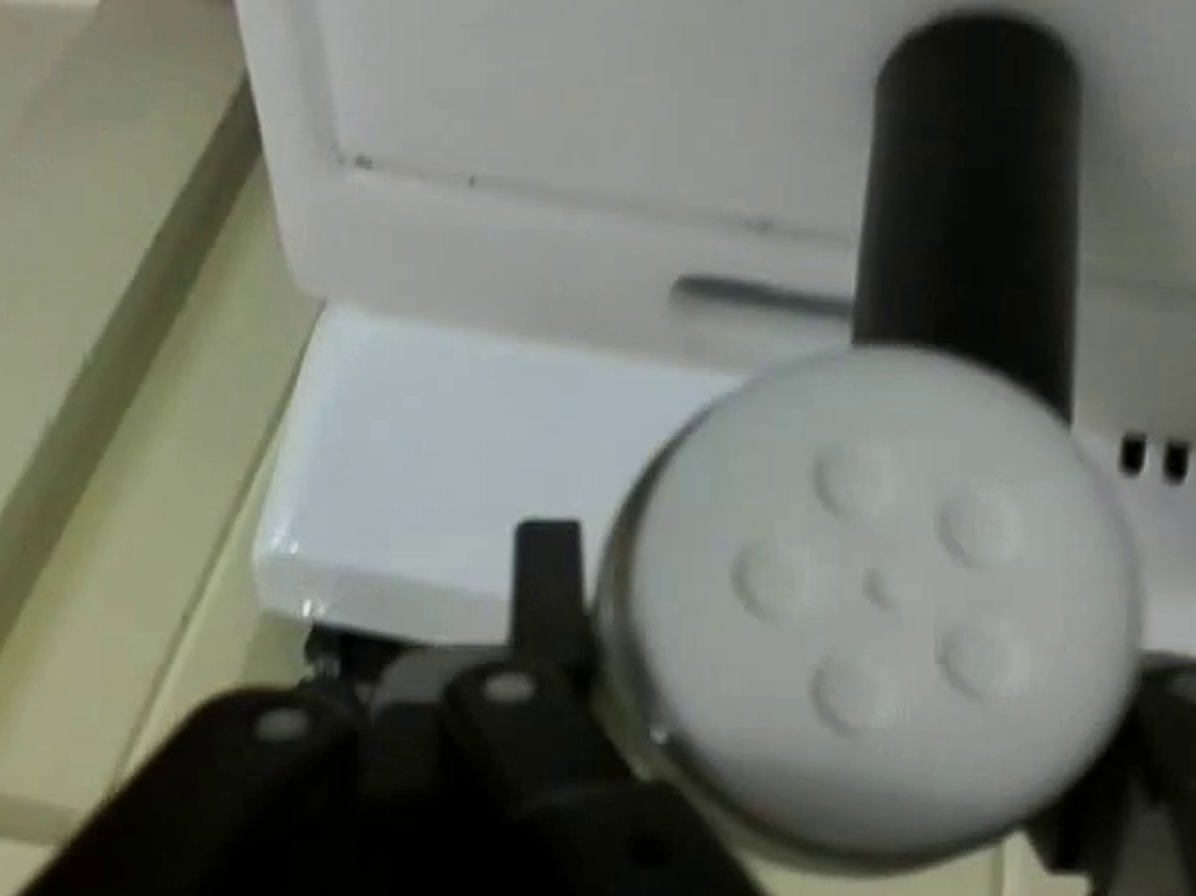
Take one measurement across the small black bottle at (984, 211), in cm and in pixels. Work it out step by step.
Actual size ≈ 3.8 cm
Opposite edges: (864, 208), (1076, 215)
Apparent size = √((1076 − 864)² + (215 − 208)²) = 212 px
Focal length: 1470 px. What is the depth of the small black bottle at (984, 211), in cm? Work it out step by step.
Depth = focal length × actual size / apparent size = 1470 × 3.8 / 212 = 26.3 cm
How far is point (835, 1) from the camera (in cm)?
30.1
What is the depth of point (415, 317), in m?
0.415
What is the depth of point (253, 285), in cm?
56.2
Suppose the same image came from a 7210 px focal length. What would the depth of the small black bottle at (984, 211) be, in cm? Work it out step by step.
Depth = focal length × actual size / apparent size = 7210 × 3.8 / 212 = 129.2 cm
